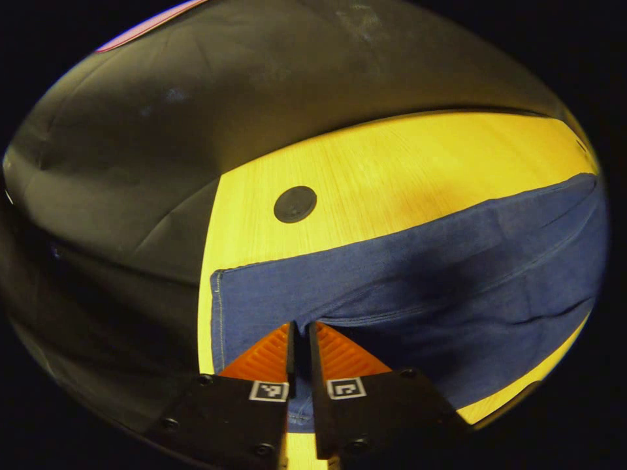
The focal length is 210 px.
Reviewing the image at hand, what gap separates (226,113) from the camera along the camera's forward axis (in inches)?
9.71

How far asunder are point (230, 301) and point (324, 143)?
0.291m

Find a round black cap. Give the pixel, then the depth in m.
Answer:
[296, 204], 0.256 m

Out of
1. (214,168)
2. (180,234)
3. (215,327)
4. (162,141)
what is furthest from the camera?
(180,234)

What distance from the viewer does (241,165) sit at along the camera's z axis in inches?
14.09

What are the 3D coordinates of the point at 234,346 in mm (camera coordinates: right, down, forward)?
(-84, 138, 186)

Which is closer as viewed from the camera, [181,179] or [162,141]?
[162,141]

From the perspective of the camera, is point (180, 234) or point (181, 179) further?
point (180, 234)

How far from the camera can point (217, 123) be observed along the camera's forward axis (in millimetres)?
261

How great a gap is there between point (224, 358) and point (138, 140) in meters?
0.430

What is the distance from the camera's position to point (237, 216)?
0.965ft

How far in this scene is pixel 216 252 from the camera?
0.901ft

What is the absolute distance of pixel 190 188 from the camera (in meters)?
0.390

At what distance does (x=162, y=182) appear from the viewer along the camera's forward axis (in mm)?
353

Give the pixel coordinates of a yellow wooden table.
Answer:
(400, 170)

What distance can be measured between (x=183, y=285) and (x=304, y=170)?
0.598m

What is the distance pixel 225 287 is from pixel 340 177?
0.687ft

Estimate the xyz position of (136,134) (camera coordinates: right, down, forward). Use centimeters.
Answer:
(-31.3, -21.3, 23.0)

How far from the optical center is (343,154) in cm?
27.2
